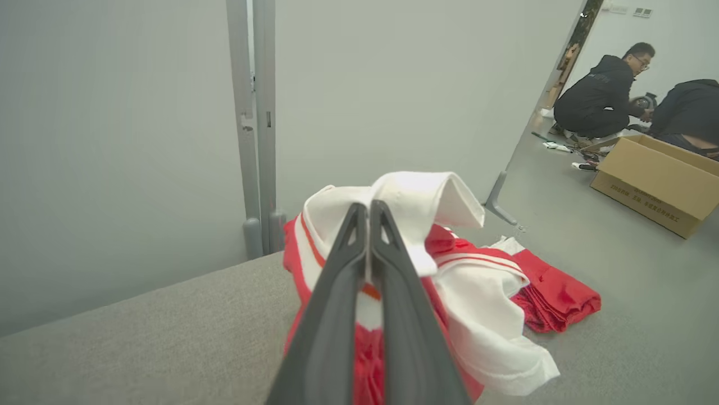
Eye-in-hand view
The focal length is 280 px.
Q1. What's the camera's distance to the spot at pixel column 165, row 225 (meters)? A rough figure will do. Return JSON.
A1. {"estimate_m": 0.56}

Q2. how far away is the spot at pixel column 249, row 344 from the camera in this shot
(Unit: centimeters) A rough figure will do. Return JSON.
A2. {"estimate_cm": 31}

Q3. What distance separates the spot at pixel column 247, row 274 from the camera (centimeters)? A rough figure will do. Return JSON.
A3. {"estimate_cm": 41}

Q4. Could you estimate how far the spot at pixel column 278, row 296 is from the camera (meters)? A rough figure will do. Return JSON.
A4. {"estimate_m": 0.38}

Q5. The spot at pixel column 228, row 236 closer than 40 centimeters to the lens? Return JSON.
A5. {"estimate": false}

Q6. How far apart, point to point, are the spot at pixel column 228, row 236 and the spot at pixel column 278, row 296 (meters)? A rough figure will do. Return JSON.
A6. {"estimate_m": 0.35}

